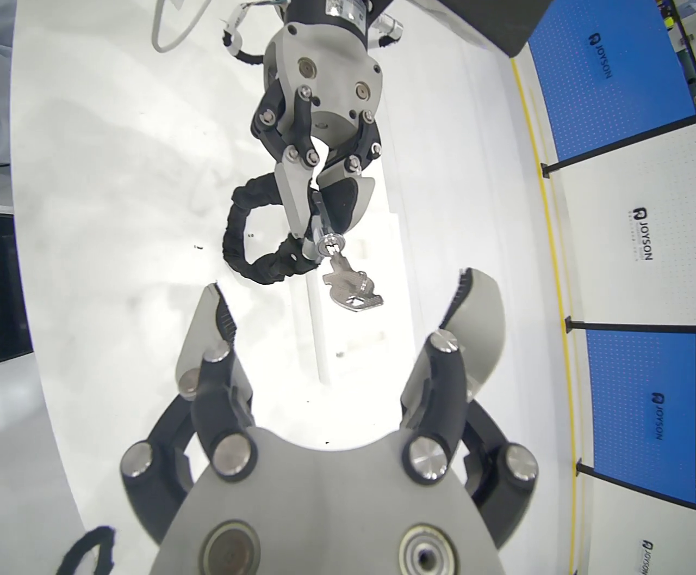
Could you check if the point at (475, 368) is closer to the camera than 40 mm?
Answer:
no
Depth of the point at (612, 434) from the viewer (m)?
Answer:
Roughly 2.227 m from the viewpoint.
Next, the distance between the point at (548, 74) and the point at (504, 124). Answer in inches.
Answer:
It comes to 32.4 in.
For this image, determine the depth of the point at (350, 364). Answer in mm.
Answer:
477 mm.
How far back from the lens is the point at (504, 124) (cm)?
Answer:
207.6 cm, roughly.
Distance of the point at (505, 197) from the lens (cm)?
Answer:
Depth: 197.5 cm.
